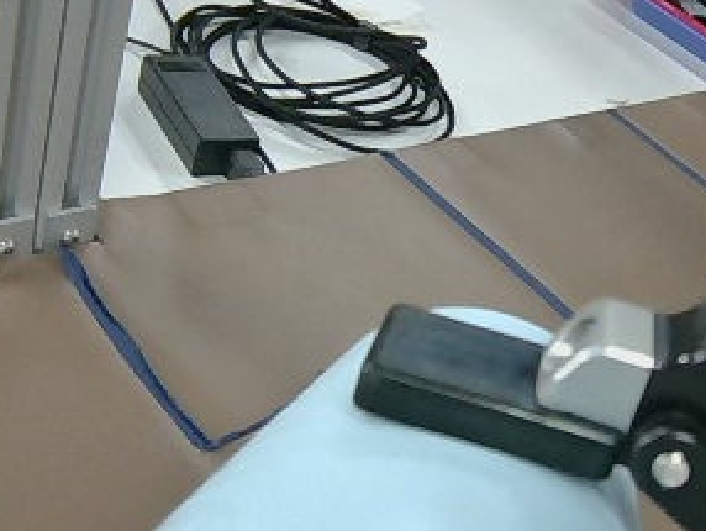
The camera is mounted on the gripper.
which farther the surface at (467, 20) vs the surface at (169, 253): surface at (467, 20)
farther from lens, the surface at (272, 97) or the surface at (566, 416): surface at (272, 97)
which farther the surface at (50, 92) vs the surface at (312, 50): surface at (312, 50)
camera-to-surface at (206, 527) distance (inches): 7
